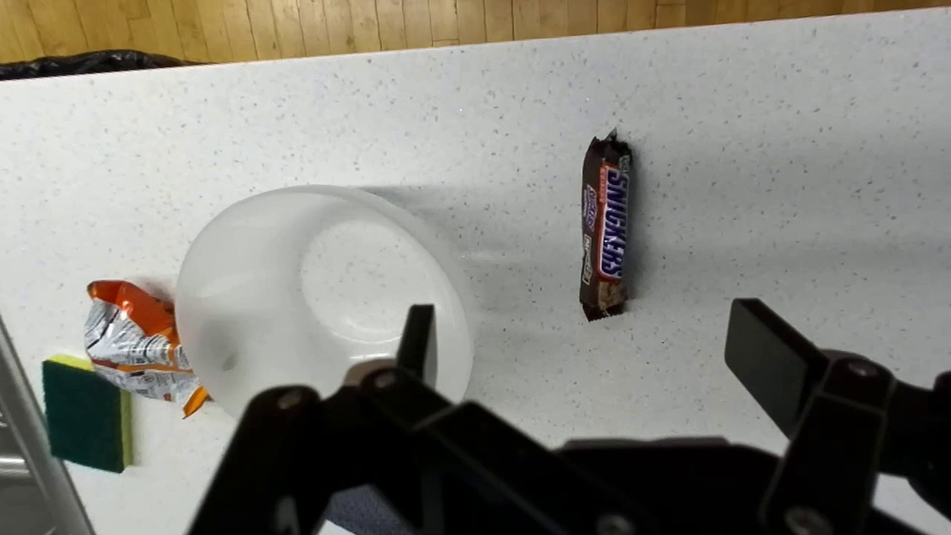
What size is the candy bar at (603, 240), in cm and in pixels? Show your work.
Real span ≈ 13.5 cm
Endpoints: (601, 318), (608, 134)
Apparent span = √((608 − 601)² + (318 − 134)²) = 184 px
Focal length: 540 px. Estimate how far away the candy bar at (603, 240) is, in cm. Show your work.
Distance = focal length × real span ÷ apparent span = 540 × 13.5 ÷ 184 = 39.6 cm
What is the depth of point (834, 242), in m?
0.378
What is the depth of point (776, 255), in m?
0.386
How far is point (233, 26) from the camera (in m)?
1.225
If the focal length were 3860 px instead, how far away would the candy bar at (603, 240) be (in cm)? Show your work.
Distance = focal length × real span ÷ apparent span = 3860 × 13.5 ÷ 184 = 283.2 cm
